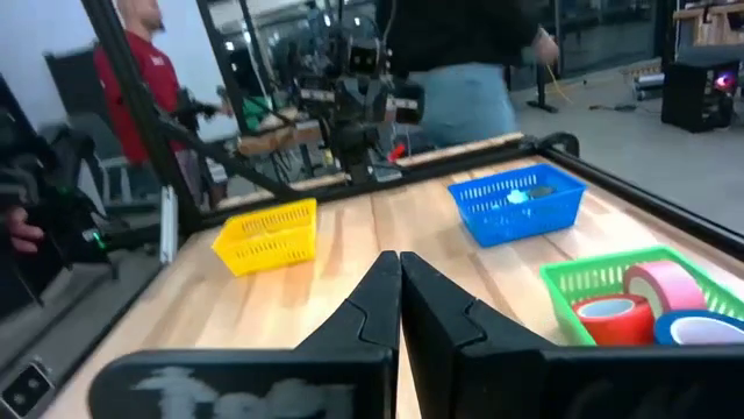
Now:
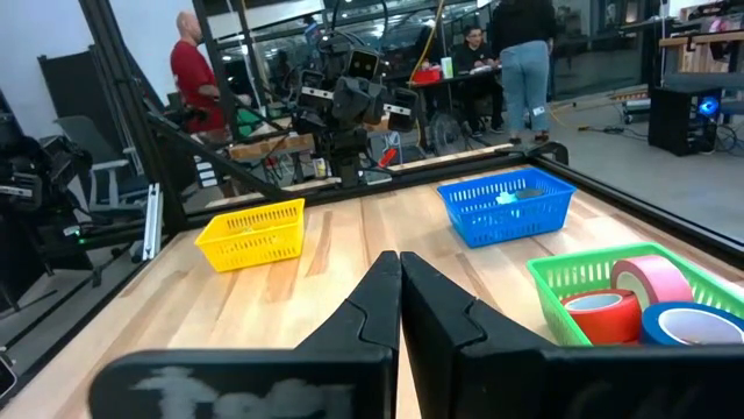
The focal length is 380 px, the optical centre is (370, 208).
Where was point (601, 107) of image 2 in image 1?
[612, 84]
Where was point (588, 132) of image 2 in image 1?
[600, 110]
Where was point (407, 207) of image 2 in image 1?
[418, 204]
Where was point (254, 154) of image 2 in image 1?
[262, 148]
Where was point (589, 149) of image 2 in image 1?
[601, 128]
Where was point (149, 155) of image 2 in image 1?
[161, 160]
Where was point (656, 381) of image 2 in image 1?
on the gripper
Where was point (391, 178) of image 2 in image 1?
[400, 174]
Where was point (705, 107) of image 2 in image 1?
[721, 82]
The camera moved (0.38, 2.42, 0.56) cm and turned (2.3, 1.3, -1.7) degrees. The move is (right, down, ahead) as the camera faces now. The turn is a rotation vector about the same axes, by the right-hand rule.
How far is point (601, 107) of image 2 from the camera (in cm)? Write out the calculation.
In image 1: (612, 84)
Lens distortion: small
Without the rotation = (612, 84) rotated by (-2.3, -1.3, 1.7) degrees = (601, 109)
Parallax in y = 109 - 107 = 2 px, too small to triangulate
Estimated depth ~ 493.0 cm
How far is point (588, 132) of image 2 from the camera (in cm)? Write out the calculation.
In image 1: (600, 110)
Lens distortion: small
Without the rotation = (600, 110) rotated by (-2.3, -1.3, 1.7) degrees = (589, 134)
Parallax in y = 134 - 132 = 2 px, too small to triangulate
Estimated depth ~ 414.6 cm
